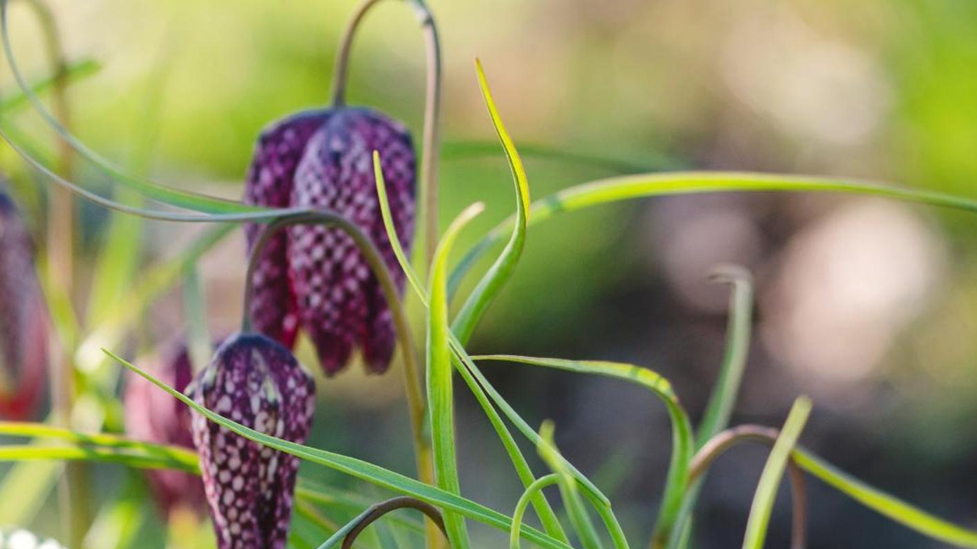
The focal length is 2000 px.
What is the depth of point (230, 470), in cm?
32.4
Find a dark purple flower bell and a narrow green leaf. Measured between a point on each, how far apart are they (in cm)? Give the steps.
Dark purple flower bell: at (326, 253), depth ~ 34.8 cm
Narrow green leaf: at (704, 184), depth ~ 33.1 cm
Gap in the image plane ~ 6.4 cm
Depth gap = 34.8 - 33.1 = 1.7 cm
Distance = sqrt(gap in the image plane**2 + depth gap**2) = sqrt(6.4**2 + 1.7**2) = 6.6 cm
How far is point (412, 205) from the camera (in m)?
0.36
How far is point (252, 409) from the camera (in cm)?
32.0
